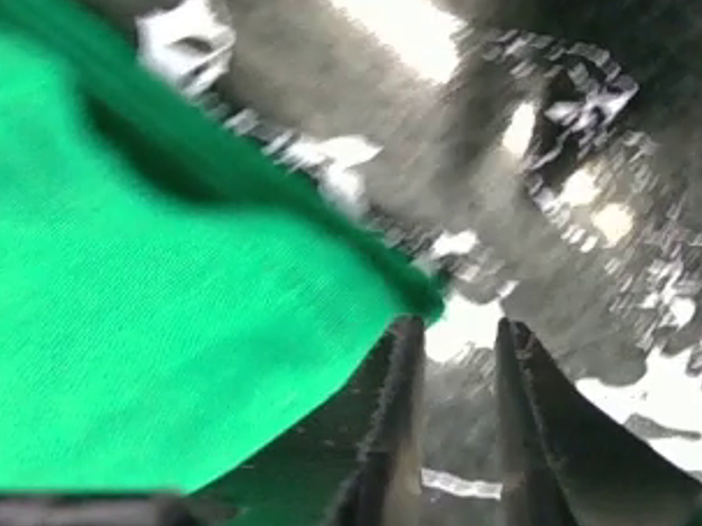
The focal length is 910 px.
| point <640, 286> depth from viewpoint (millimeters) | 162 |
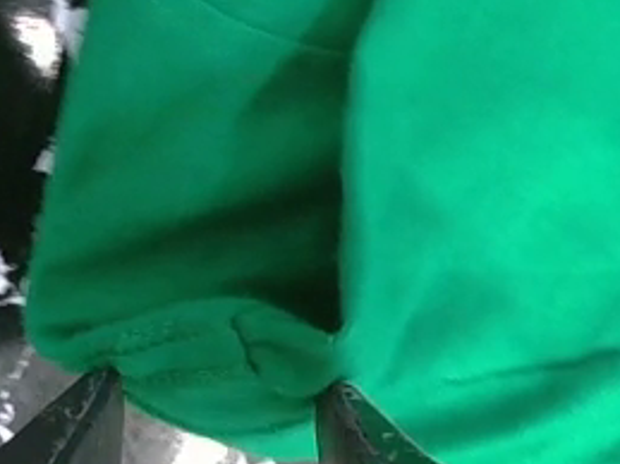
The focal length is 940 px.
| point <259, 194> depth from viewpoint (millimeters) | 159 |
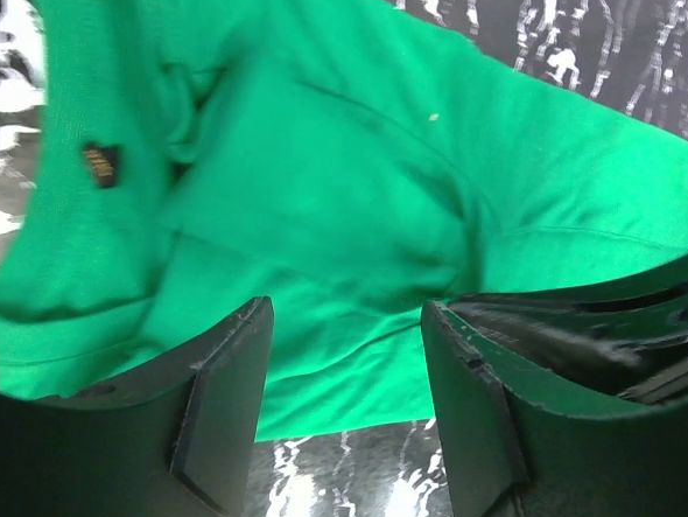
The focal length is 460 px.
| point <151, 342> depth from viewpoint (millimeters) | 203 |
